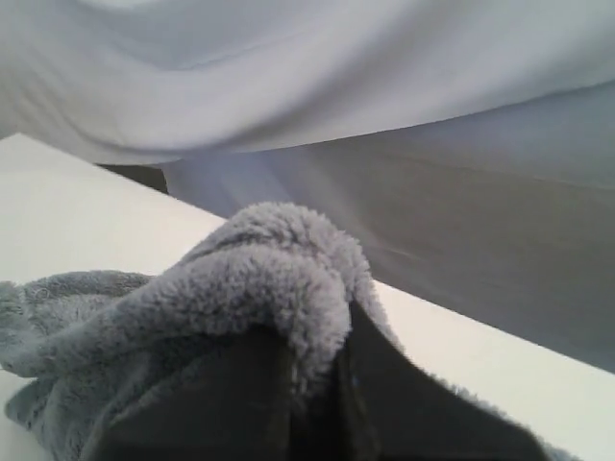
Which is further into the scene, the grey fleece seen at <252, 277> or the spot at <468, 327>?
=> My answer is the spot at <468, 327>.
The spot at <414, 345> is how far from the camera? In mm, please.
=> Roughly 324 millimetres.
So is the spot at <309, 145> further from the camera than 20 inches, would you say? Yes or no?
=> yes
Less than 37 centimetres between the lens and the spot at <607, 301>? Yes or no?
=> no
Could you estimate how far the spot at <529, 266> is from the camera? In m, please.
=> I'd estimate 0.751 metres.
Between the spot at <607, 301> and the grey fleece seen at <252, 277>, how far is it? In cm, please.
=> Just about 76.5 centimetres.
